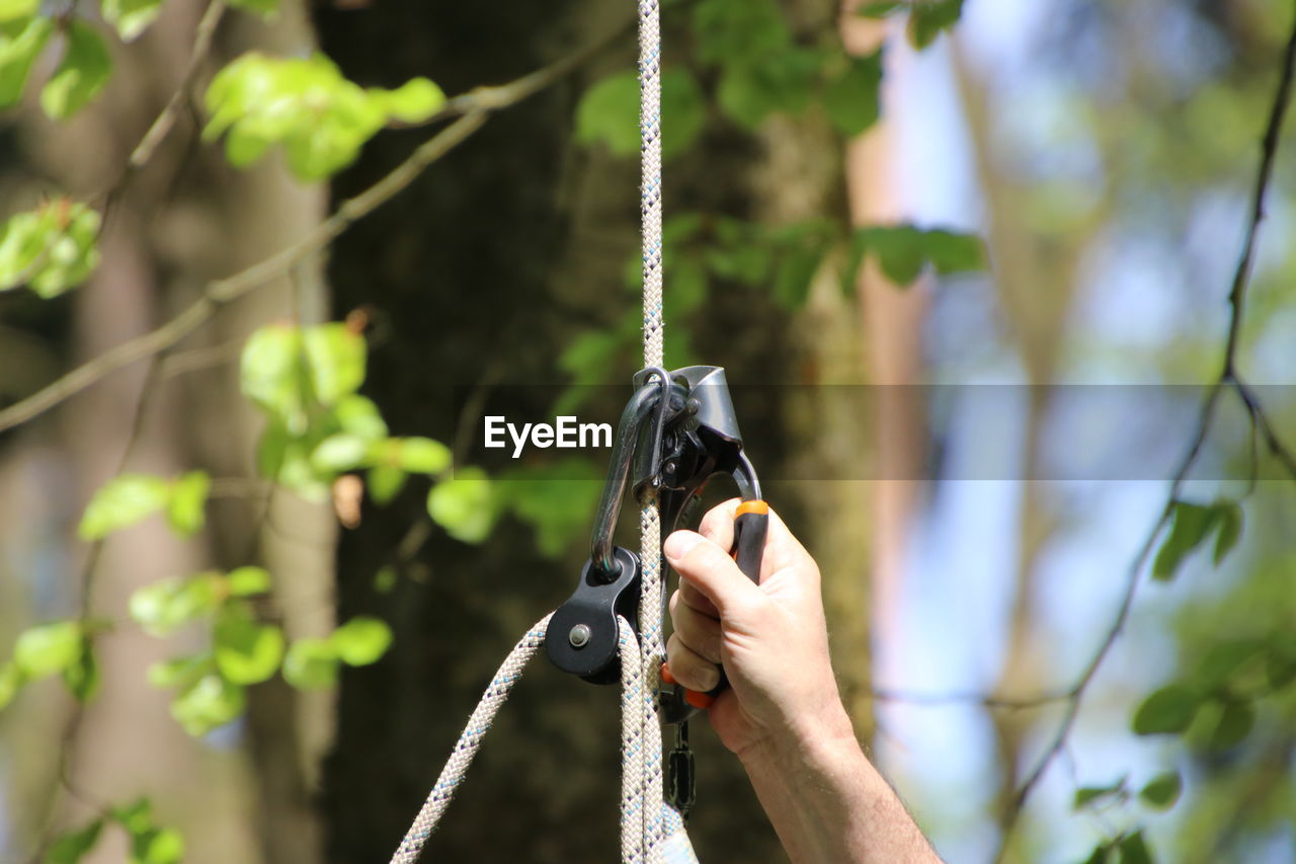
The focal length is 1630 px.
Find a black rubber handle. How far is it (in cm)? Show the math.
Pixel: (752, 568)
Endpoints: (679, 721), (762, 501)
Span in pixels = sqrt((762 - 679)**2 + (721 - 501)**2) = 235 px
Physical span ~ 12.2 cm
Depth = focal length * physical span / span in pixels = 1630 * 12.2 / 235 = 84.6 cm
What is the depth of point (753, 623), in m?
0.81
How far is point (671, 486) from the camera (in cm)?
85.8
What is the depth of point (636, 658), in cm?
81.9
